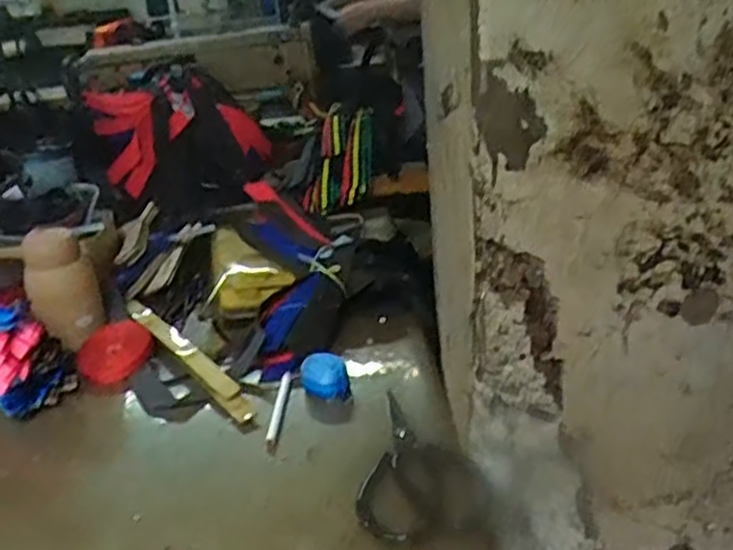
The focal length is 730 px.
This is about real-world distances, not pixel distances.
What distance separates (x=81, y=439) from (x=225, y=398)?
13.7 centimetres

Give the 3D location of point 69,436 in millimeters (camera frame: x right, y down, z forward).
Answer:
(-281, 153, 692)

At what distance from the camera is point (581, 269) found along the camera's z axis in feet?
1.405

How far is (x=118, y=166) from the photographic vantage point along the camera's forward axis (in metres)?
1.135

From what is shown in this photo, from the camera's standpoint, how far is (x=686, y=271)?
43.1cm

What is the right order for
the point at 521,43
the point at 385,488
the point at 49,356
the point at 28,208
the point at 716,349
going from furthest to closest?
the point at 28,208
the point at 49,356
the point at 385,488
the point at 716,349
the point at 521,43

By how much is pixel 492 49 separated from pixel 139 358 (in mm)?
568

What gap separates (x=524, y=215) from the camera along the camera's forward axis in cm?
41.5

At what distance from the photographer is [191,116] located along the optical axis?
47.35 inches

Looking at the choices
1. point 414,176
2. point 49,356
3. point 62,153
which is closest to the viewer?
point 49,356

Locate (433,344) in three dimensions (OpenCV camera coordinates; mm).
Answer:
(73, 76, 797)

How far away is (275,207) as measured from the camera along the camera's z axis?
99.1 centimetres

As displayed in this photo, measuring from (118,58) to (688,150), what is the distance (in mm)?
1247

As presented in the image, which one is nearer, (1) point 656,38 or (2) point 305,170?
(1) point 656,38

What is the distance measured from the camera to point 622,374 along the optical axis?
1.500 feet

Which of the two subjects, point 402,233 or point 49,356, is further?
point 402,233

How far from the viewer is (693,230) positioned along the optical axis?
0.419 metres

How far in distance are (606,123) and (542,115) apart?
3.5cm

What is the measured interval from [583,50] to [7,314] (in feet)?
1.951

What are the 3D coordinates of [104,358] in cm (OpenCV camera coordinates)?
(-28.2, 9.0, 78.4)

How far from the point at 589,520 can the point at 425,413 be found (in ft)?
0.631

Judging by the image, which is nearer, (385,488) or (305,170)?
(385,488)

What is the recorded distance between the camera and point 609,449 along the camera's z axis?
0.475m
